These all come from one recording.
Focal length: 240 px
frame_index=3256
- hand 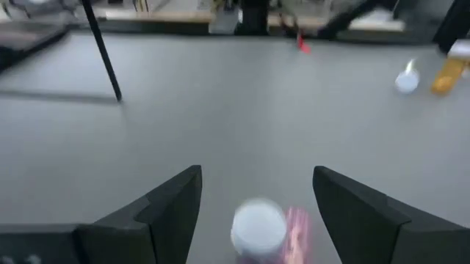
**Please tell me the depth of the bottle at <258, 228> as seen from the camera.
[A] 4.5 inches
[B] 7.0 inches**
[A]

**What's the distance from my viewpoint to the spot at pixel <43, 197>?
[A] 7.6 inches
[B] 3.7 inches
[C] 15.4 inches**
[A]

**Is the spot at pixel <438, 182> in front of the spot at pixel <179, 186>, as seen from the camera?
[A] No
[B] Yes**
[A]

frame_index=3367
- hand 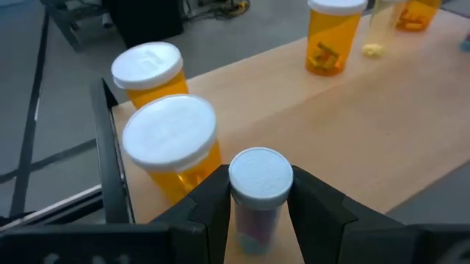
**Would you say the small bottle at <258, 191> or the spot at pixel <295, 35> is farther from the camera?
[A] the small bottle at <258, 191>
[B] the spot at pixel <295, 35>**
[B]

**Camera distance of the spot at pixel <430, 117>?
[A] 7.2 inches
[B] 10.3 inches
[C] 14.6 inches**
[A]

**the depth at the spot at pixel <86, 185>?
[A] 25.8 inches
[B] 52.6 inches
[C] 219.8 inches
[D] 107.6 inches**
[B]

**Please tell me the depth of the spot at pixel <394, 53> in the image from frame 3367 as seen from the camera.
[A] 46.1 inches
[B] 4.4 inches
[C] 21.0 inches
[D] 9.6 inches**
[D]

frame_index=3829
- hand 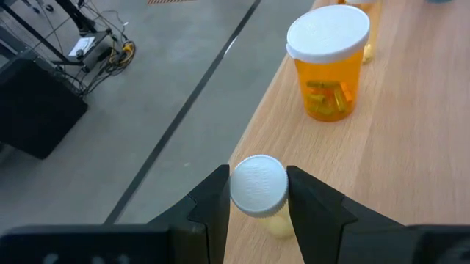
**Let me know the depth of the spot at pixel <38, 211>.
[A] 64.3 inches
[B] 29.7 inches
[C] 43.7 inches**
[A]

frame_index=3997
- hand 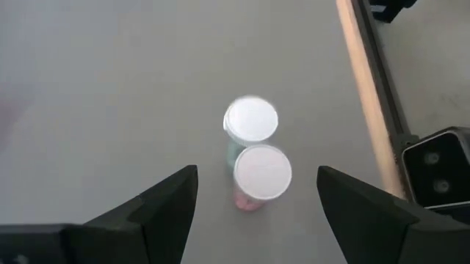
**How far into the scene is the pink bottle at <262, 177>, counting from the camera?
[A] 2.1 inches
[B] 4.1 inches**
[B]

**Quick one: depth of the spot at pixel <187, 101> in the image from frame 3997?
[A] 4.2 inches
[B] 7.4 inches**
[B]

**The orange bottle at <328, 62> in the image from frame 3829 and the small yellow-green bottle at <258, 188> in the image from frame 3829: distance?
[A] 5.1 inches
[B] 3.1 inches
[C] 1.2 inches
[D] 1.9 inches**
[B]

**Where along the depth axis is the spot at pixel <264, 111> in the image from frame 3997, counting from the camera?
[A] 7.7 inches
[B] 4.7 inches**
[B]

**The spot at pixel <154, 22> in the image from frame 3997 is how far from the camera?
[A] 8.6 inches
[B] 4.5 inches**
[A]

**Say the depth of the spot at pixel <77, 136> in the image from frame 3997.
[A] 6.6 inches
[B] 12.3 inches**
[A]

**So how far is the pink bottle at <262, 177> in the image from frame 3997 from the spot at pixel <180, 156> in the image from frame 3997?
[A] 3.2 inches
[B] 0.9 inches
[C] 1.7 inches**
[A]

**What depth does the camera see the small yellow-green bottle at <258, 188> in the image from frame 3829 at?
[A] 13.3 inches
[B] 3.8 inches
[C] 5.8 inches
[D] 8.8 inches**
[B]

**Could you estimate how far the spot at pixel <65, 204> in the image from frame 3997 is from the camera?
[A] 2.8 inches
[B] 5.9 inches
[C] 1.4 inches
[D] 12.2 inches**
[B]

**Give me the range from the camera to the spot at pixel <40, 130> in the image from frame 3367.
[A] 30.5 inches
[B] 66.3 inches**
[B]

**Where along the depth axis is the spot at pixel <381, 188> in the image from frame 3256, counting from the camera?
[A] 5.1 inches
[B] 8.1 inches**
[B]

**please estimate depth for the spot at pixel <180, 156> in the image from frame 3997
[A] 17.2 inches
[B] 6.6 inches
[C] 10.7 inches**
[B]

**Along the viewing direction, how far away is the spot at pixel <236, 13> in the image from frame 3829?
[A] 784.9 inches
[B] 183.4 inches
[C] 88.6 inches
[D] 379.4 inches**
[C]

